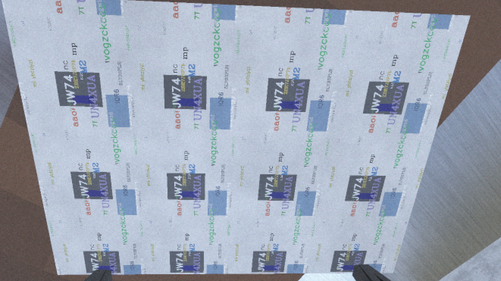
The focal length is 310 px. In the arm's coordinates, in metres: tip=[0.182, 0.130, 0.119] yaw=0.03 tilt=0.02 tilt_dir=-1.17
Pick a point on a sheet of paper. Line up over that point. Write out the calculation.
Sheet of paper: pixel (227, 131)
Going straight down, the gripper lands at: (220, 168)
Error right in the image ≈ 0.004 m
Error up in the image ≈ 0.029 m
Image right, in the arm's axes = (cos(yaw), sin(yaw)) = (cos(0.03), sin(0.03)) = (1.000, 0.030)
Image up, in the arm's axes = (-sin(yaw), cos(yaw)) = (-0.030, 1.000)
Move = error right × image right + error up × image up = 0.004 × (1.000, 0.030) + 0.029 × (-0.030, 1.000) = (0.003, 0.029) m
Goal = tip + move = (0.182, 0.130) + (0.003, 0.029) = (0.185, 0.159) m
Length of the move = √(0.003² + 0.029²) = 0.029 m
Lined up already (within 0.02 m)? 0.029 ≥ 0.02, so no
